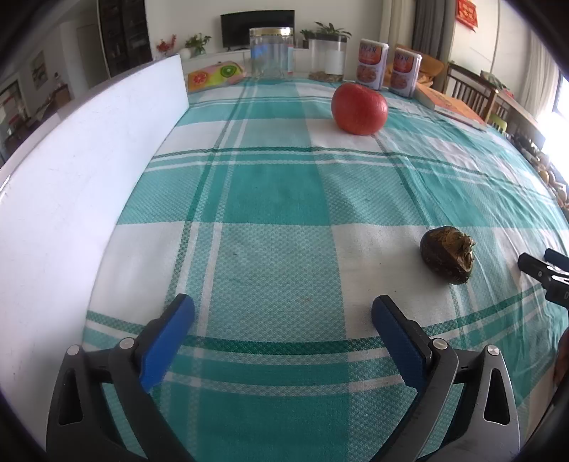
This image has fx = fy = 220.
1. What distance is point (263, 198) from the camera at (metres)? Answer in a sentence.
Point (263, 198) has a depth from the camera of 0.160 metres.
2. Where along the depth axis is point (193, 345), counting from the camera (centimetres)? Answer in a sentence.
From the viewpoint of this photo, point (193, 345) is 9.8 centimetres away.
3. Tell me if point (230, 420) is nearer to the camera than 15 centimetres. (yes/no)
yes
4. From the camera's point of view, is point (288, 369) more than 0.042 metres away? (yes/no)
yes
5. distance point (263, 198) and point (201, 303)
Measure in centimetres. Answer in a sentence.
A string stretched from point (263, 198) to point (201, 303) would measure 8.7 centimetres.
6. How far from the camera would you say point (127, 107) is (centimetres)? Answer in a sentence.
Relative to the camera, point (127, 107) sits at a depth of 13.9 centimetres.
